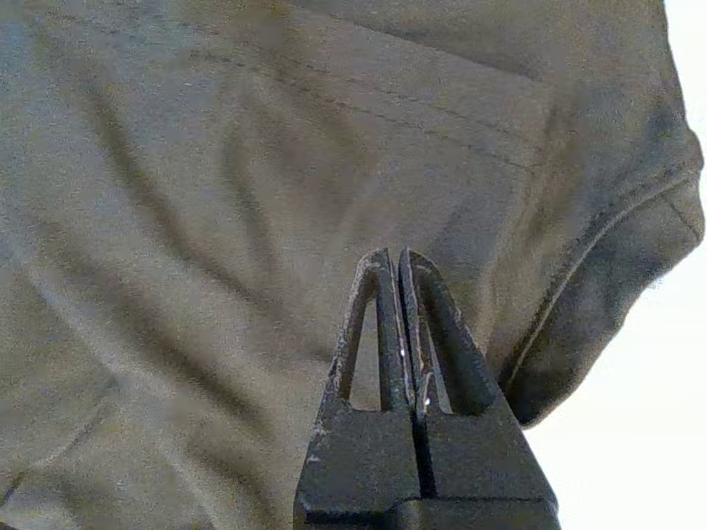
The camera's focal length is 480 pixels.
The depth of the surface at 612,328 is fifteen centimetres.
The distance between the camera and the surface at 18,395 comes out to fifteen centimetres.
The distance from the camera to the surface at 339,119 is fourteen centimetres.
A string stretched from the surface at 612,328 to the surface at 643,58 would measure eight centimetres.
From where the picture was taken, the surface at 7,280 is about fourteen centimetres away.
The camera depth at the surface at 643,58 is fourteen centimetres.
The z-distance from the camera to the surface at 297,269 is fourteen centimetres.
The surface at 700,202 appears at a camera distance of fourteen centimetres.
